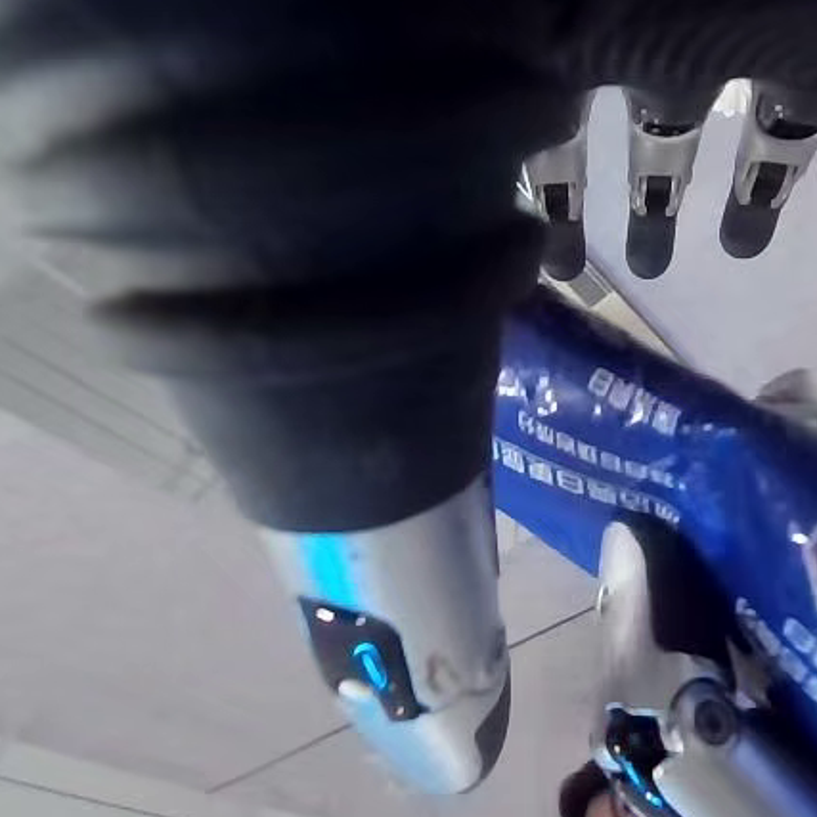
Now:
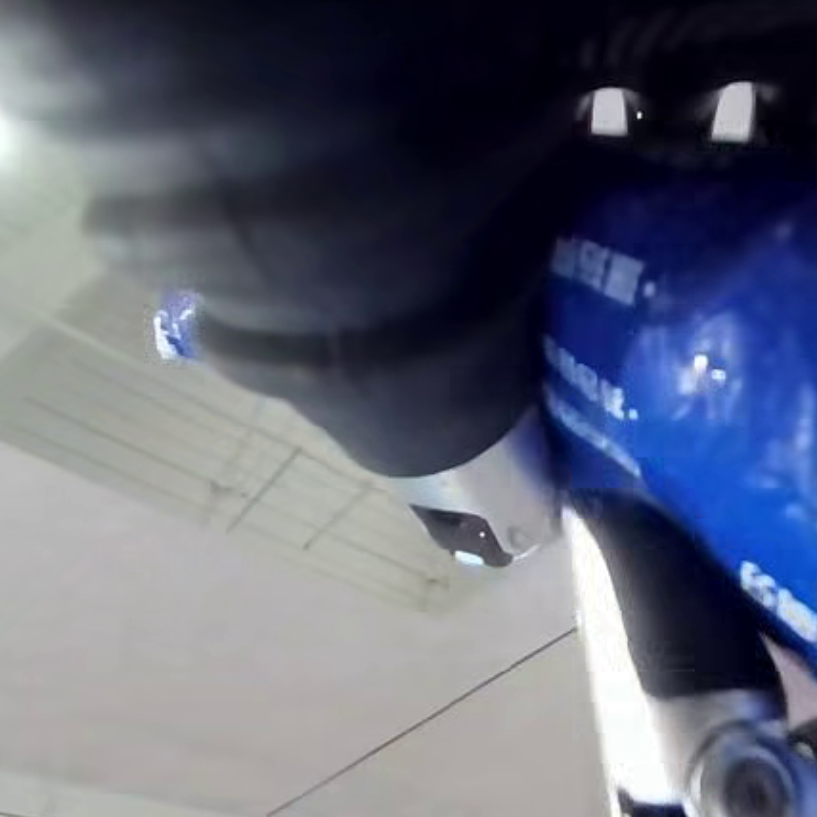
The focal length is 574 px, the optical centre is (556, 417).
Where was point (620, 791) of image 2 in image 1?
on the gripper
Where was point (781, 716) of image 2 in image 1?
on the gripper
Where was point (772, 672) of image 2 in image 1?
on the gripper
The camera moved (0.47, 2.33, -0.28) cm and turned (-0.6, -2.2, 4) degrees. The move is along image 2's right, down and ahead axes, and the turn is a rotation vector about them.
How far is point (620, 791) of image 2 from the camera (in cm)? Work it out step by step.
Same point in image 1: it moves with the camera, so can't triangulate
Depth by eye ≈ 6.9 cm
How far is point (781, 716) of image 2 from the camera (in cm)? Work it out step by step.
Same point in image 1: it moves with the camera, so can't triangulate
Depth by eye ≈ 6.4 cm
